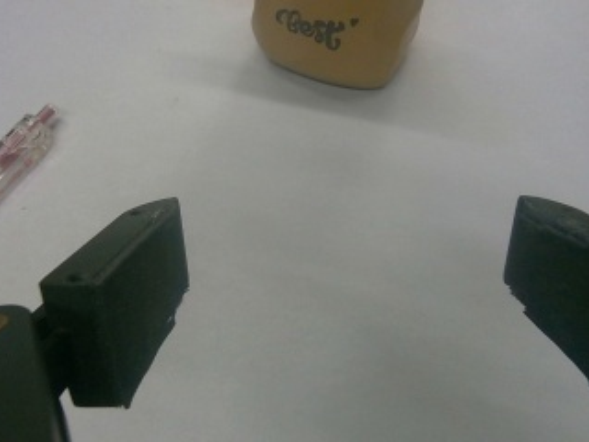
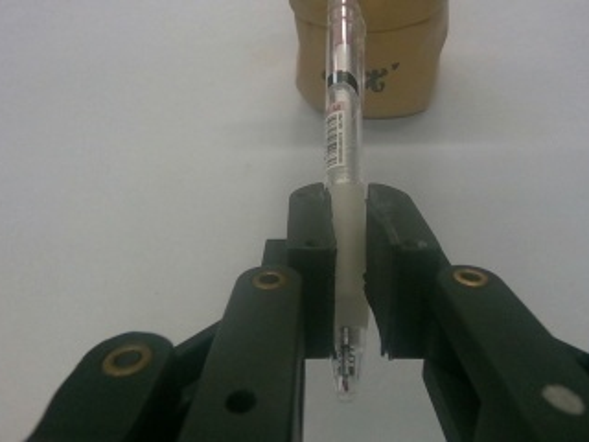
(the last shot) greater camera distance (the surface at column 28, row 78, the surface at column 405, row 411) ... surface at column 28, row 78
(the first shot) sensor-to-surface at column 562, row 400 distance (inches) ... 5
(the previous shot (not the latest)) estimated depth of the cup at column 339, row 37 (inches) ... 7
